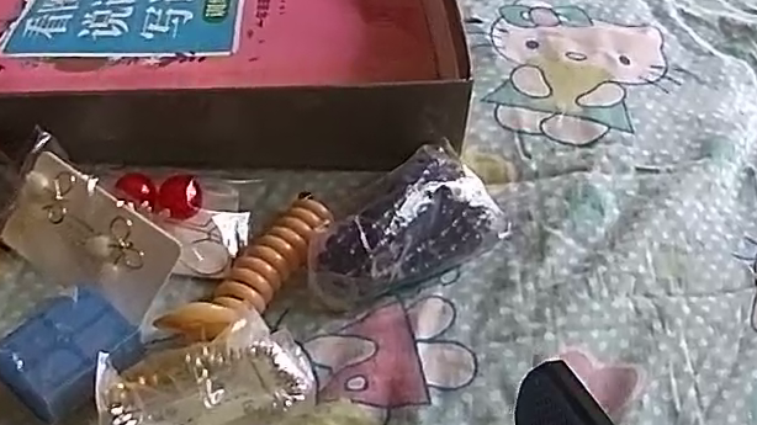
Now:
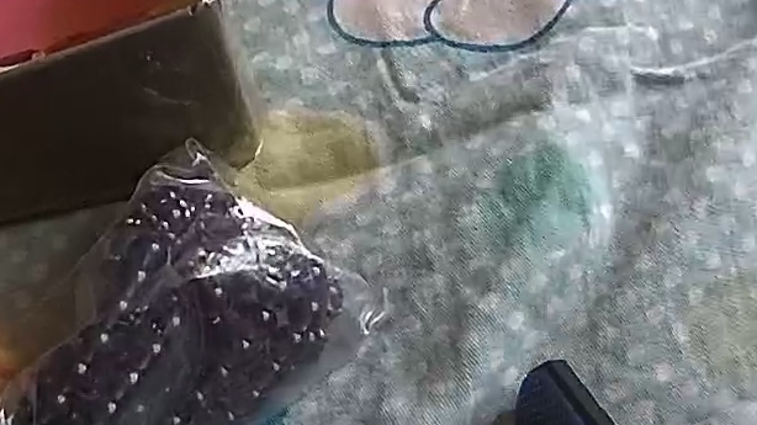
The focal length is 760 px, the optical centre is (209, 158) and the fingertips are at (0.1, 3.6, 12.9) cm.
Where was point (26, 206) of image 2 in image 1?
[335, 162]
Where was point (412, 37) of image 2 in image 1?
[533, 131]
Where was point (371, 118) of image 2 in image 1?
[509, 161]
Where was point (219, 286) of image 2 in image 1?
[451, 194]
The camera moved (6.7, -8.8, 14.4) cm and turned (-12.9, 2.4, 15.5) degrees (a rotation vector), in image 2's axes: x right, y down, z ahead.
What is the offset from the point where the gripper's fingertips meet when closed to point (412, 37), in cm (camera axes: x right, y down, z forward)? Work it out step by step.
In image 1: (533, 131)
Lens distortion: too large to triangulate
Depth: about 14.7 cm
Right of the camera: about 4.1 cm
Down from the camera: about -2.4 cm
From the fingertips = (right, down, depth) - fingertips = (4.1, -2.4, 14.7) - (0.1, 3.6, 12.9) = (4.0, -6.0, 1.8) cm
Would the fingertips close on that exact spot? no
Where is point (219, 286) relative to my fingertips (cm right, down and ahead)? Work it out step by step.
In image 1: (451, 194)
Lens distortion: small
With the camera's turn undone = (451, 194) rotated by (12.9, -2.4, -15.5) degrees = (400, -39)
Disparity in y = -39 - 286 = -325 px
Pixels from centre = -39 - 158 = -197 px
Depth = (focal length * move down - pixels from centre * move ahead) / disparity = (760 * (-8.8) - (-197) * 14.4) / (-325) = (-6688 - (-2836.8)) / (-325) = -3851.2 / (-325) = 11.8 cm
Right of the camera = (x - centre x) * depth / focal length = (219 - 209) * 11.8 / 760 = 0.2 cm
Down from the camera = (y - centre y) * depth / focal length = (286 - 158) * 11.8 / 760 = 2.0 cm
From the fingertips = (right, down, depth) - fingertips = (0.2, 2.0, 11.8) - (0.1, 3.6, 12.9) = (0.1, -1.6, -1.1) cm
Would the fingertips close on that exact spot? no
